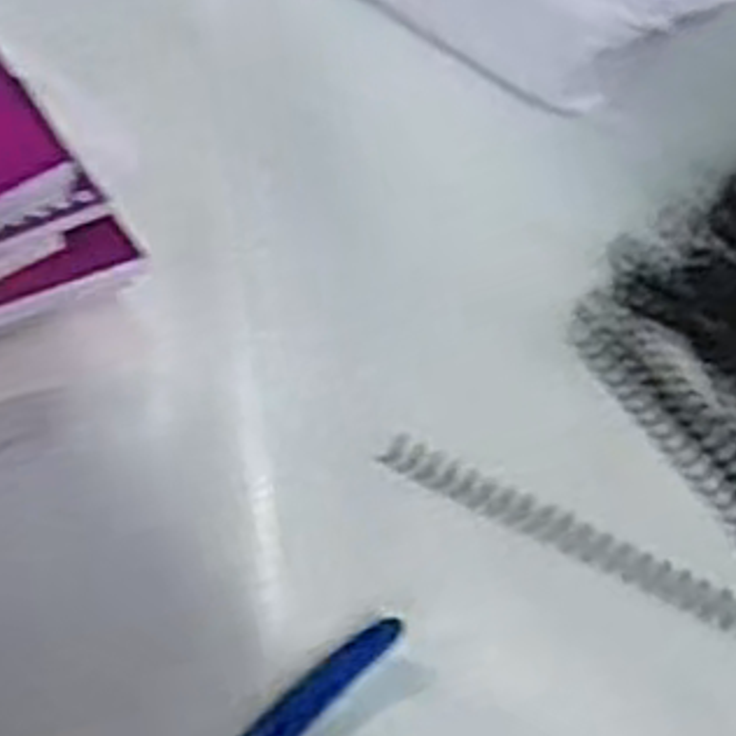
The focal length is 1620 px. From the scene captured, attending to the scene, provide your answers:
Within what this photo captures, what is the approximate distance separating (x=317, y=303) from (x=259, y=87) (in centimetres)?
12.1

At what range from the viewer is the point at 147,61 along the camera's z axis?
647mm

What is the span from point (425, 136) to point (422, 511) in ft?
0.584

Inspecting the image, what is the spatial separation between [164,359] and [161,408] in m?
0.021

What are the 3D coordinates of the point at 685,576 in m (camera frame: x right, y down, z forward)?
(0.094, 0.061, 0.492)

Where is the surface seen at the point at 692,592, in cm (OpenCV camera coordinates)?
(9.6, 6.6, 49.0)

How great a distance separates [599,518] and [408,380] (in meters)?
0.079

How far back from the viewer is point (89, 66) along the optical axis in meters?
0.644

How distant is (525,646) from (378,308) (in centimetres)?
14.0

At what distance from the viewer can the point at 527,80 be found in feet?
2.064

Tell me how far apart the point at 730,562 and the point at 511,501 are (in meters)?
0.067

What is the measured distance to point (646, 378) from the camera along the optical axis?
1.780 ft

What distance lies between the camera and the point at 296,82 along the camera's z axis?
0.643 meters

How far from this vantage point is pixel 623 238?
1.894 feet

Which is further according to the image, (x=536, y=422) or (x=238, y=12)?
(x=238, y=12)

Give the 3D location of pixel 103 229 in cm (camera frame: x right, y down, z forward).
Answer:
(-6.9, -3.6, 41.7)

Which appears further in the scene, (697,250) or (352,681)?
(697,250)

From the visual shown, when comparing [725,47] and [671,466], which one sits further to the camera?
[725,47]

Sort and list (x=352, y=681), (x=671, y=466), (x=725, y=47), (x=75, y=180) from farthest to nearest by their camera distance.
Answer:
(x=725, y=47) > (x=671, y=466) > (x=352, y=681) > (x=75, y=180)

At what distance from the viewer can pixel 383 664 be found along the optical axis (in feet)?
1.542

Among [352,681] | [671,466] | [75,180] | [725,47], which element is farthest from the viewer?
[725,47]

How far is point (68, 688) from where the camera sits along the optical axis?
0.465 metres

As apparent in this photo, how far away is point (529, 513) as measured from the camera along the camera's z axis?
0.503 m
